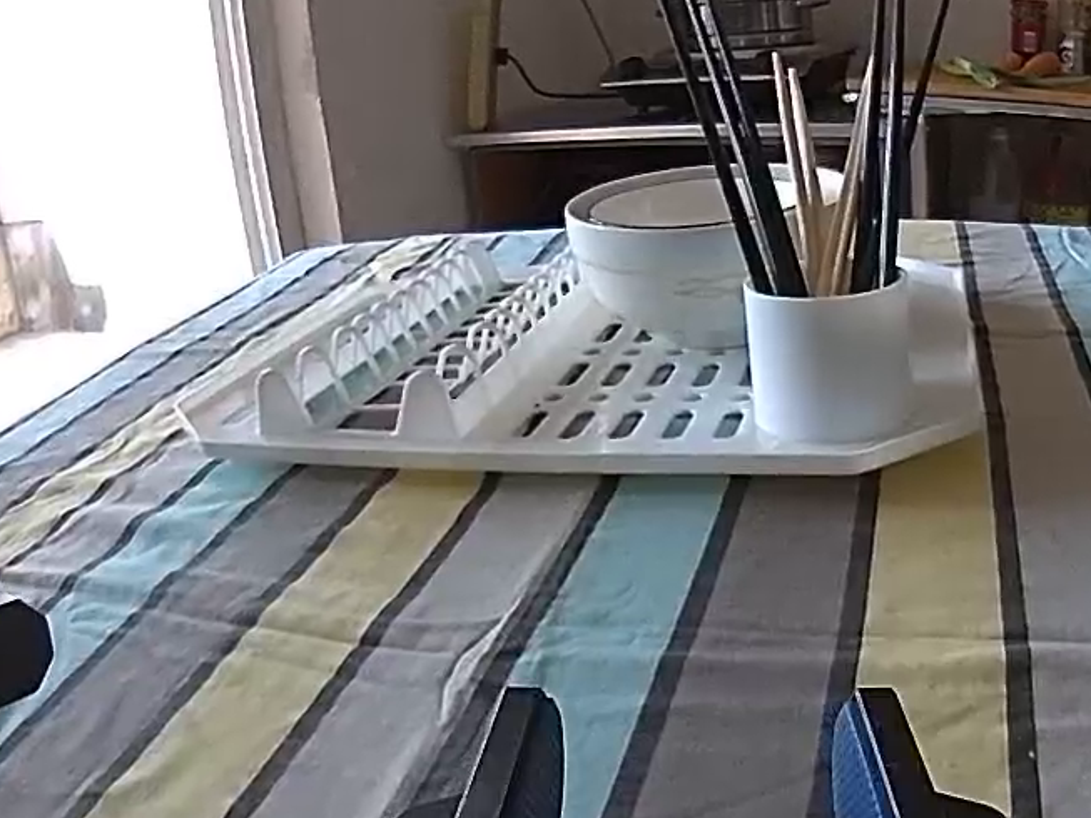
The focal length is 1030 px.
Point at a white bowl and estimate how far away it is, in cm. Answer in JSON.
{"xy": [655, 242], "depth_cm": 47.9}
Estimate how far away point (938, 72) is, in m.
1.41
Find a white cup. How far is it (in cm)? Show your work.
Location: (831, 363)
Endpoints: (751, 370), (911, 356)
Apparent size = √((911 - 751)² + (370 - 356)²) = 161 px
Real size ≈ 6.4 cm
Depth = focal length · real size / apparent size = 1030 · 6.4 / 161 = 40.9 cm
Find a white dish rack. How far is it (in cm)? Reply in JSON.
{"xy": [580, 386], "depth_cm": 50.0}
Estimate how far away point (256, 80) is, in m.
1.32
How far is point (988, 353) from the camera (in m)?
0.51
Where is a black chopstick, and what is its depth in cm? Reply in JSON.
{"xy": [747, 242], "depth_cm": 42.2}
